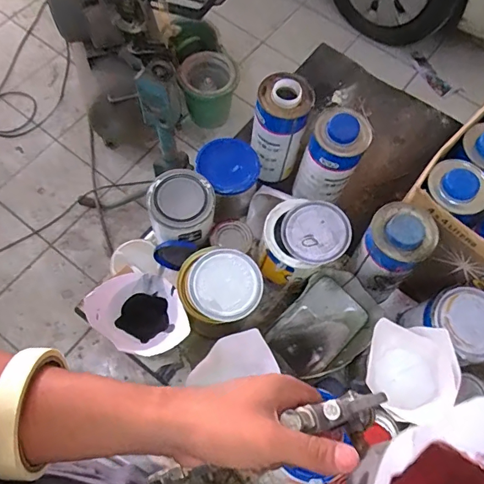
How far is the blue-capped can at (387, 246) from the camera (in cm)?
63.4
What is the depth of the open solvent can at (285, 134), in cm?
71.1
